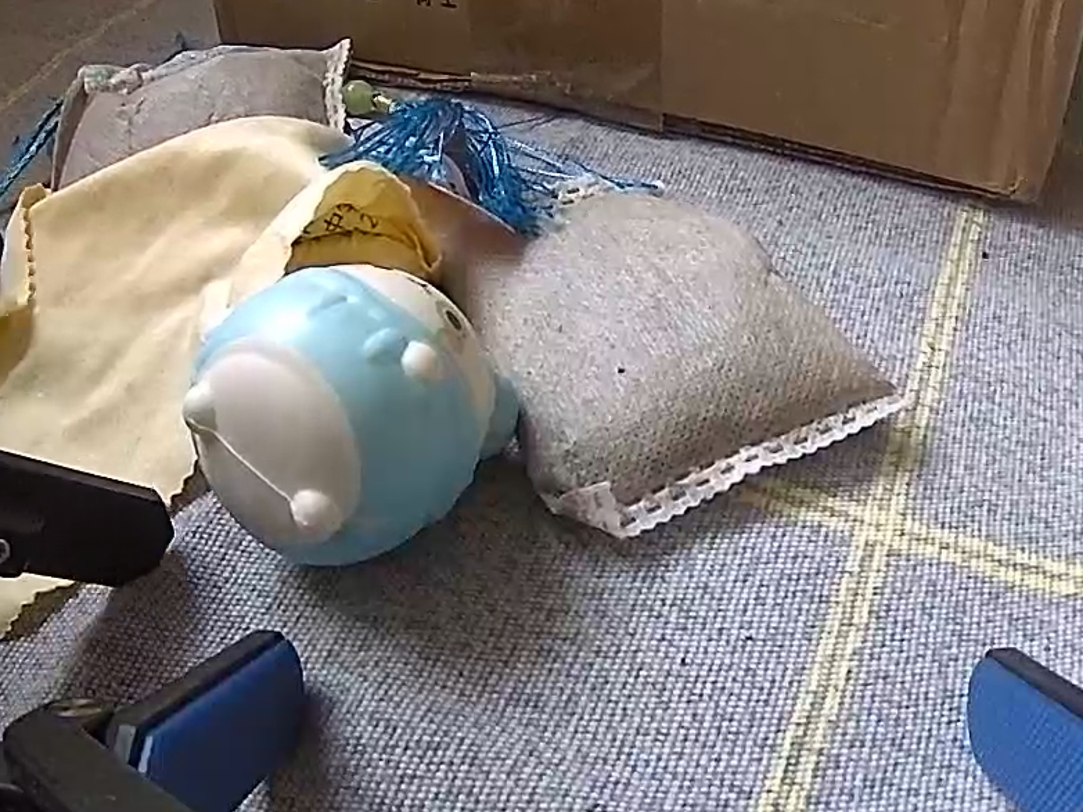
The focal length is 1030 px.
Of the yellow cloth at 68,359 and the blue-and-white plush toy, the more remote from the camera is the yellow cloth.
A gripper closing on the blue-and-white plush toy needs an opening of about 4.6 centimeters.
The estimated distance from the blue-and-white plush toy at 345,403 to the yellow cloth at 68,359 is 9.6 centimeters.
